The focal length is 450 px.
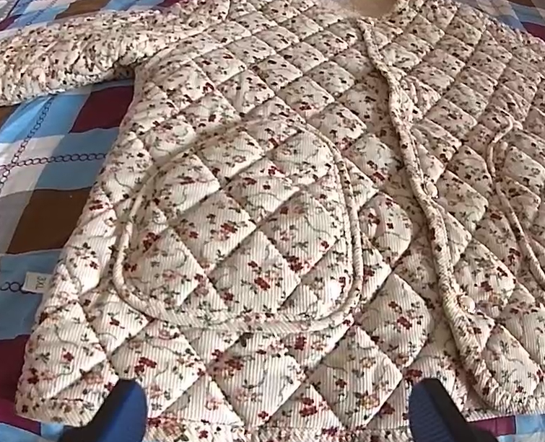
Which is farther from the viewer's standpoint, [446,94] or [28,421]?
[446,94]

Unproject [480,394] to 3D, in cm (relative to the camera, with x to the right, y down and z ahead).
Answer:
(12.8, 10.3, 23.5)

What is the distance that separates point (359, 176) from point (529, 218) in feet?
0.469

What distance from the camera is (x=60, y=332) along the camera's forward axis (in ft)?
0.753

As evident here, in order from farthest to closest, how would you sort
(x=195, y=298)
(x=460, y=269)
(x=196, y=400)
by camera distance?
(x=460, y=269) > (x=195, y=298) > (x=196, y=400)

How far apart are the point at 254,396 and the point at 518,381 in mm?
165

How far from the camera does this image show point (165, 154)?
33.9cm

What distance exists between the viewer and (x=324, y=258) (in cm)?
28.0

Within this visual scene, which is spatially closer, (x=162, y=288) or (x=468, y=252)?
(x=162, y=288)

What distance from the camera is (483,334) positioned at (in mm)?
252

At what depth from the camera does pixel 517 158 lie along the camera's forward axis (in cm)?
35.6

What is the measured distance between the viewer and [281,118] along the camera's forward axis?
37.8 centimetres

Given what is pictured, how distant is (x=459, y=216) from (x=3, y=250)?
1.174 ft

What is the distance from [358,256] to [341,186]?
66 mm

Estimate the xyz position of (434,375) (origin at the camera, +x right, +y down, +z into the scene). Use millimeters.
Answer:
(96, 90, 239)

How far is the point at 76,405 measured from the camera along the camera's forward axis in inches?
7.99

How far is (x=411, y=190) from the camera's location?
337mm

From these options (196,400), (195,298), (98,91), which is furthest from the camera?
(98,91)

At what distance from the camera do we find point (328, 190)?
31.5cm

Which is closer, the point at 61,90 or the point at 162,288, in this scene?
the point at 162,288

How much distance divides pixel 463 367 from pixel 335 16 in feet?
1.483

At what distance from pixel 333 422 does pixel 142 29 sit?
440 millimetres

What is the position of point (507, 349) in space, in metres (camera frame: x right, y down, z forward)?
(0.149, 0.078, 0.244)
